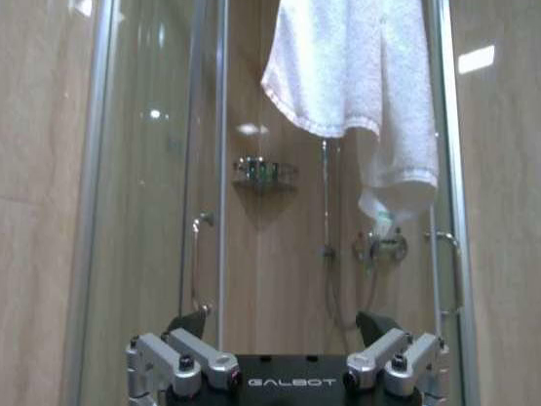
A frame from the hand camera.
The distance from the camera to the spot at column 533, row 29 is 112.5 cm.
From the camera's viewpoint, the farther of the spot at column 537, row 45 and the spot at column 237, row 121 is the spot at column 237, row 121.
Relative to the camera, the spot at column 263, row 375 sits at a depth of 12.6 cm.
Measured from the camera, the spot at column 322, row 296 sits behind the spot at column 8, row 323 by 70.8 cm.
